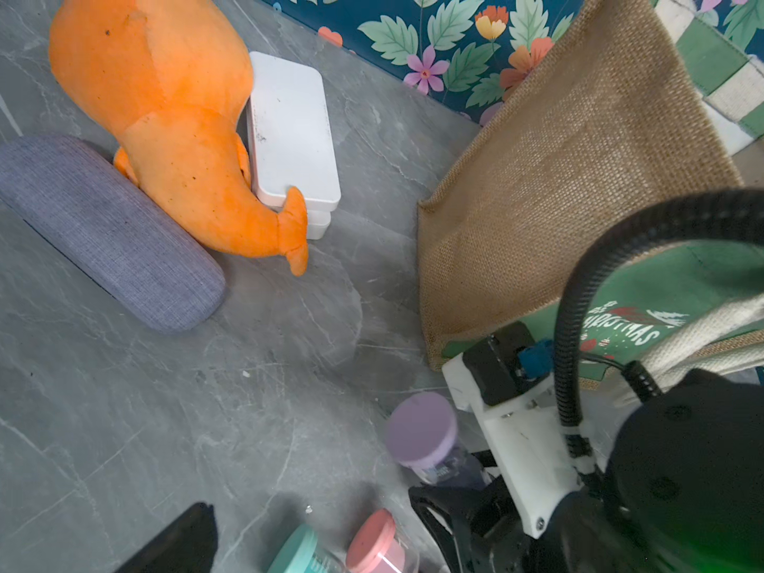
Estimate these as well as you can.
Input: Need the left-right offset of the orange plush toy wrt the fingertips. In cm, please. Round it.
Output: Probably 16 cm to the left.
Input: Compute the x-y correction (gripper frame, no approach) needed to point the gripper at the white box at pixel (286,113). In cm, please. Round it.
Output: Needs 9 cm to the left and 10 cm up to point at the white box.
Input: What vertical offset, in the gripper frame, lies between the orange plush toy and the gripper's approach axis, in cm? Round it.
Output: Estimate: 12 cm up.
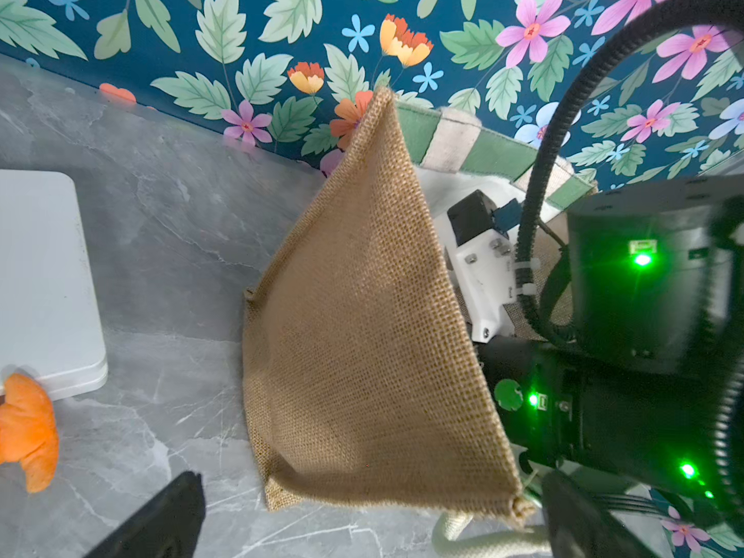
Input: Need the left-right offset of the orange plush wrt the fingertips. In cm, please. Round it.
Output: Probably 20 cm to the left.
